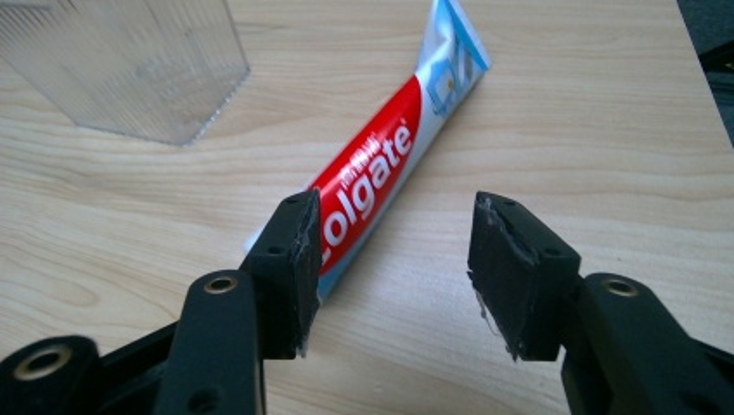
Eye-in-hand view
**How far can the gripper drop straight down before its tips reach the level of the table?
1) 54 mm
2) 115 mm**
1)

